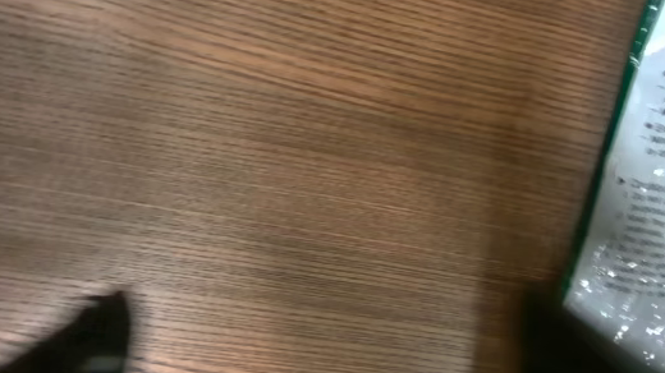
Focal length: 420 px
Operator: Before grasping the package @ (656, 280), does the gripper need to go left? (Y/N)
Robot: N.
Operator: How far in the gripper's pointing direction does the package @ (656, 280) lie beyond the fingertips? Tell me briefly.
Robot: Looks like 70 millimeters.
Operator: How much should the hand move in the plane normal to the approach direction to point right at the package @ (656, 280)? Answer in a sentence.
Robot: Move 142 millimeters to the right and 55 millimeters down.
